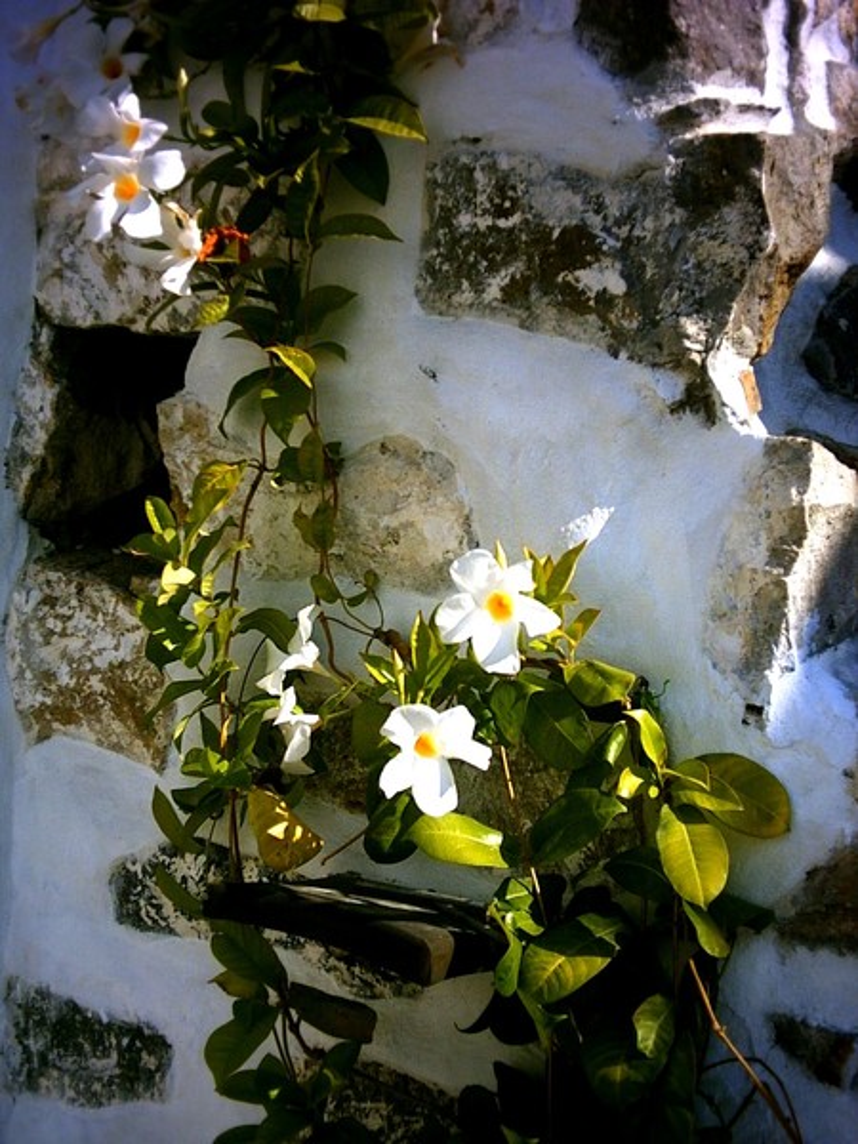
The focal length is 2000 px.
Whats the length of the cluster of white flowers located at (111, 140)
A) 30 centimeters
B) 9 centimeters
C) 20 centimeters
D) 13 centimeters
C
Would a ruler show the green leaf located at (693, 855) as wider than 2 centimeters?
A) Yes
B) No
A
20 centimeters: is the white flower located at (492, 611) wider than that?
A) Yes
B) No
B
